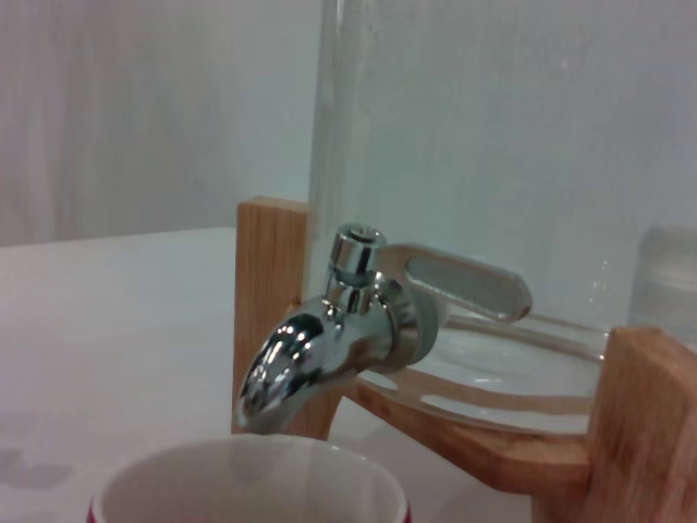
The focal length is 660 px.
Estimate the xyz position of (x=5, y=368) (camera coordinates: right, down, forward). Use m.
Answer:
(-0.232, 0.069, 0.442)

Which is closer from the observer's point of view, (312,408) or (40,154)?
(312,408)

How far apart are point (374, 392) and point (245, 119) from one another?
52.3 cm

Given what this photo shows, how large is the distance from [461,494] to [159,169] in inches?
25.00

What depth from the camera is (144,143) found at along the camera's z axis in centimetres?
87.9

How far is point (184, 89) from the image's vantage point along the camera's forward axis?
78.5cm

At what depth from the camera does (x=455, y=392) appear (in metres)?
0.227

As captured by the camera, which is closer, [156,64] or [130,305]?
[130,305]

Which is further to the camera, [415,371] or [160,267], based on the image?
[160,267]

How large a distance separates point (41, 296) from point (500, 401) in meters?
0.453

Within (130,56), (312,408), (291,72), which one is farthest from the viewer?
(130,56)

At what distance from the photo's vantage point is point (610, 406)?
19.6cm

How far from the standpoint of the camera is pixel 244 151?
28.29 inches

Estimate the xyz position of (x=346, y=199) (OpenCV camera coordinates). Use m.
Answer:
(-0.003, -0.022, 0.223)

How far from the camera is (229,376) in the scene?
1.524 ft

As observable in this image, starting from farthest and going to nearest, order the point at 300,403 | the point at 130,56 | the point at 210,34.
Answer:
the point at 130,56 > the point at 210,34 > the point at 300,403

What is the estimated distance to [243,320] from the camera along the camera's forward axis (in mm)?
305

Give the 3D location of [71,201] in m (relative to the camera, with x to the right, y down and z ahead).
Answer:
(-0.464, -0.105, 1.085)

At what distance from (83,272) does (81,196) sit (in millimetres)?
494

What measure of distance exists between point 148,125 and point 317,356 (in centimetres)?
74.2

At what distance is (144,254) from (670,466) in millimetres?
584

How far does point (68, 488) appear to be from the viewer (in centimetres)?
34.0

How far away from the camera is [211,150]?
76.8cm
